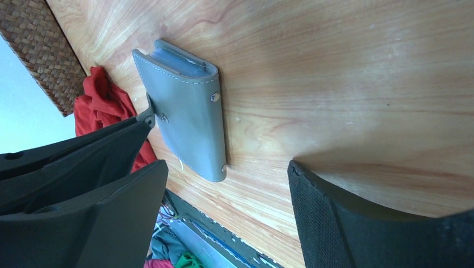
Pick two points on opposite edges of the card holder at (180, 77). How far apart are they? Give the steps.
Real span ≈ 12.2 cm
Edges: (167, 43), (218, 181)
Apparent span = √((218 − 167)² + (181 − 43)²) = 147 px
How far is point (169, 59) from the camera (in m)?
0.172
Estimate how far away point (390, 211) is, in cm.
7.1
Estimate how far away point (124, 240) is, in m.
0.094
